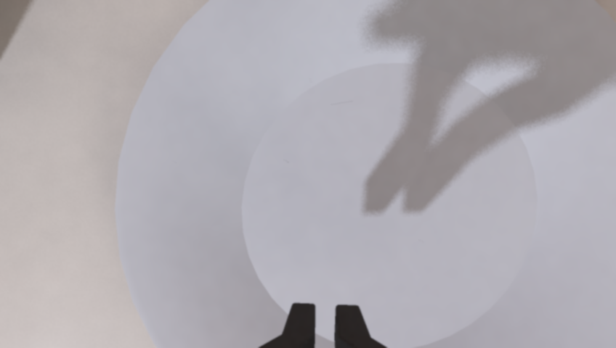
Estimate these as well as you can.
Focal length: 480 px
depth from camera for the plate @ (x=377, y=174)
About 18.3 centimeters from the camera.
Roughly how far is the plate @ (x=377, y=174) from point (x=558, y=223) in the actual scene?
Approximately 7.2 centimeters.
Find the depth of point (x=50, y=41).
About 17.6 centimeters.
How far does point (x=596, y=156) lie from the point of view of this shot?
Approximately 17.6 centimeters.
